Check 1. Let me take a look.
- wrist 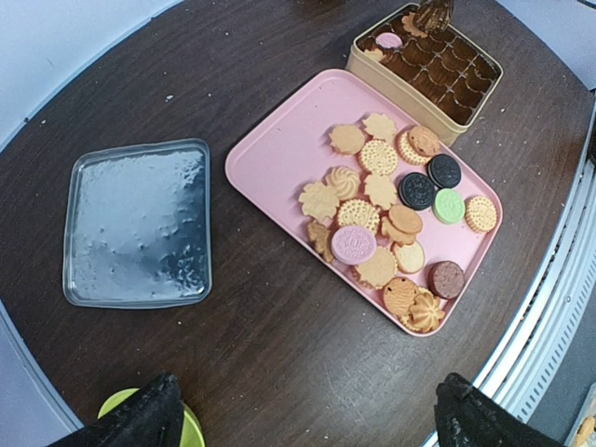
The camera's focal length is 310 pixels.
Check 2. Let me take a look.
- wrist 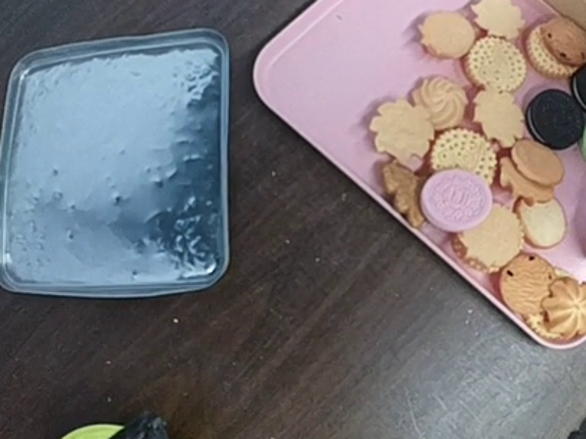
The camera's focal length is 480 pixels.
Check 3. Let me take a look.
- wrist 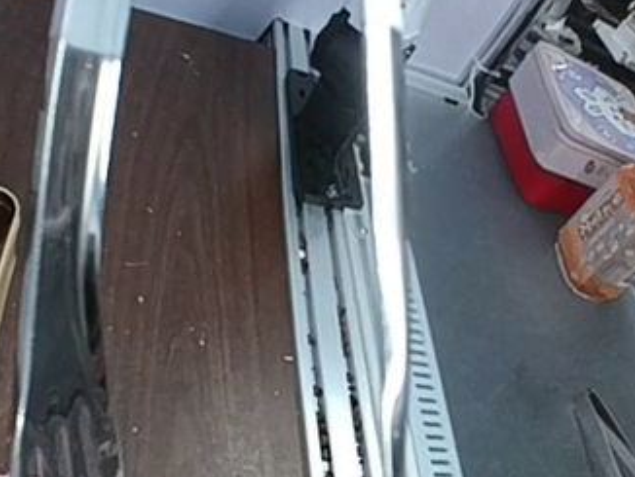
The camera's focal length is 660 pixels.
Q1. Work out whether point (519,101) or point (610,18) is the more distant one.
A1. Point (610,18)

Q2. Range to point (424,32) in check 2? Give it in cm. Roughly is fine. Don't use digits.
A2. Thirty-two centimetres

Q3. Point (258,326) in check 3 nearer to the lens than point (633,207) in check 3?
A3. Yes

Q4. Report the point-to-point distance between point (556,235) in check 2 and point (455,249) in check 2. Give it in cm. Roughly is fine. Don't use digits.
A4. Eight centimetres

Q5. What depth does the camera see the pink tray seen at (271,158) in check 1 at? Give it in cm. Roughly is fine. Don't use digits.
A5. Thirty-five centimetres

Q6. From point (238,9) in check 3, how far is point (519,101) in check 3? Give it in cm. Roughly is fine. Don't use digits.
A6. Thirty-seven centimetres

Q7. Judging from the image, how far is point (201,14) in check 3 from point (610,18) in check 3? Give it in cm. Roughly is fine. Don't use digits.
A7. One hundred three centimetres

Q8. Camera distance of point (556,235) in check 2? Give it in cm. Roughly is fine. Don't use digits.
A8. Thirty centimetres

